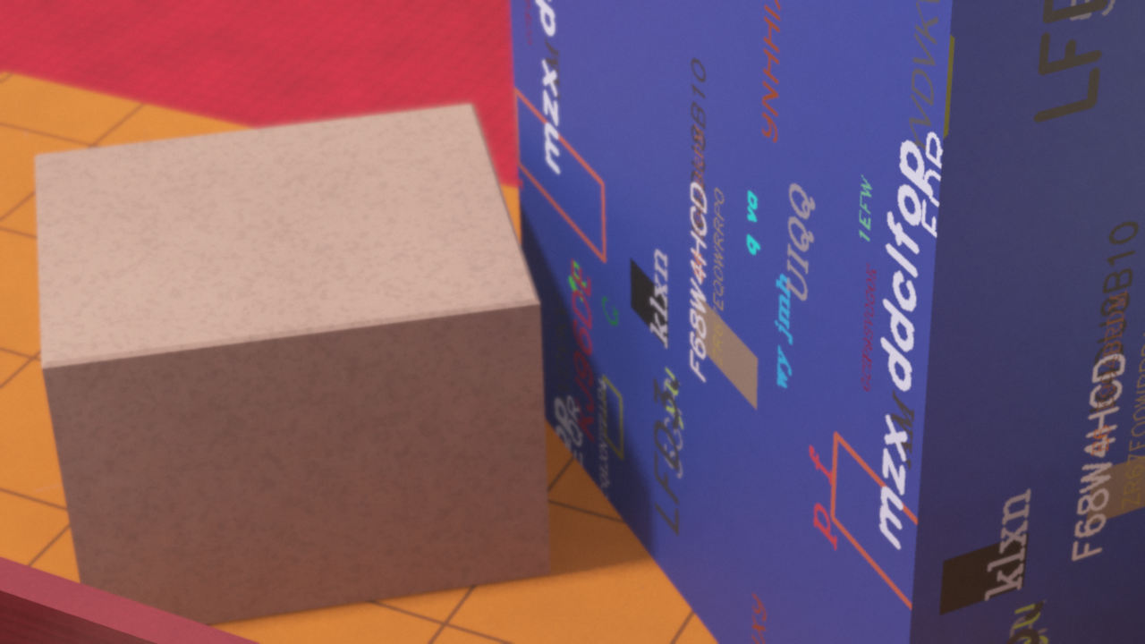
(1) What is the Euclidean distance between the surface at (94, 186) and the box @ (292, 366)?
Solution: 7.1 cm
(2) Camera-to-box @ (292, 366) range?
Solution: 46.6 cm, roughly.
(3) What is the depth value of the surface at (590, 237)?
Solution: Estimated at 49.5 cm.
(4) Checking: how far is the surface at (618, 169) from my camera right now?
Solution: The depth is 47.2 cm.
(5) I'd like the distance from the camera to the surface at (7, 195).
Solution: I'd estimate 63.8 cm.
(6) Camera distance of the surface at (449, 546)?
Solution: I'd estimate 49.8 cm.
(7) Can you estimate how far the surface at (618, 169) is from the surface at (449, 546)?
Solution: Around 8.5 cm, point to point.
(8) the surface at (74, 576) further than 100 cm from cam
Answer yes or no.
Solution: No
